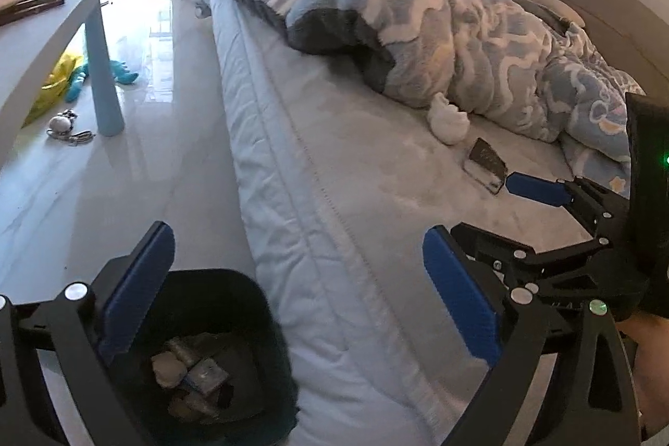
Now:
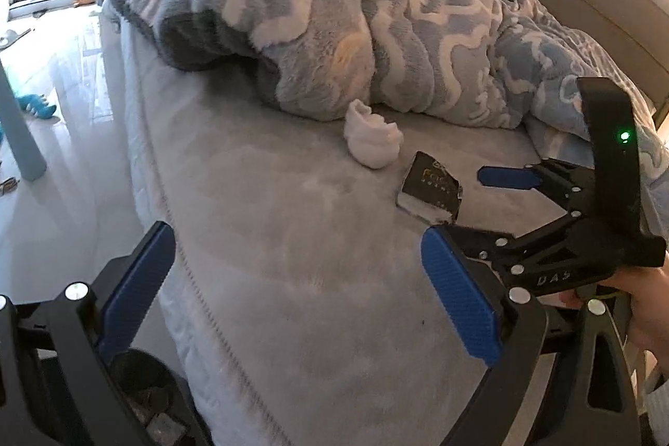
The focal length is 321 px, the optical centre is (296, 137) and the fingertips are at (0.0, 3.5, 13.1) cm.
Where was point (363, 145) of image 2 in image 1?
[442, 124]
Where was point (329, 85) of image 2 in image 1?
[425, 77]
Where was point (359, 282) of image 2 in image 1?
[442, 206]
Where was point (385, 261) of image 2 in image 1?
[457, 199]
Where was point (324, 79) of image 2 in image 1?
[423, 72]
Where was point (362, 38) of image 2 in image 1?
[450, 48]
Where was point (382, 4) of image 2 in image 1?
[463, 26]
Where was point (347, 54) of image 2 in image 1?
[440, 57]
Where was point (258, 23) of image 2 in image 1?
[387, 26]
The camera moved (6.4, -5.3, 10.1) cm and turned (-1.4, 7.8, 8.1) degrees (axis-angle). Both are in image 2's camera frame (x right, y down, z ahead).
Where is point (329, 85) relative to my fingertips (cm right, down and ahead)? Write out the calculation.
Match in image 1: (425, 77)
Lens distortion: too large to triangulate
Estimated depth ≈ 26.9 cm
Right of the camera = (x - centre x) × depth / focal length = (329 - 296) × 26.9 / 321 = 2.8 cm
Down from the camera = (y - centre y) × depth / focal length = (85 - 137) × 26.9 / 321 = -4.4 cm
From the fingertips = (right, down, depth) - fingertips = (2.8, -4.4, 26.9) - (0.0, 3.5, 13.1) = (2.8, -7.9, 13.8) cm
Is that point where the fingertips would close? no
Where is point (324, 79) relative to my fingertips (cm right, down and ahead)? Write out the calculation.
Match in image 1: (423, 72)
Lens distortion: too large to triangulate
Estimated depth ≈ 26.3 cm
Right of the camera = (x - centre x) × depth / focal length = (324 - 296) × 26.3 / 321 = 2.3 cm
Down from the camera = (y - centre y) × depth / focal length = (79 - 137) × 26.3 / 321 = -4.8 cm
From the fingertips = (right, down, depth) - fingertips = (2.3, -4.8, 26.3) - (0.0, 3.5, 13.1) = (2.3, -8.3, 13.2) cm
Is that point where the fingertips would close? no
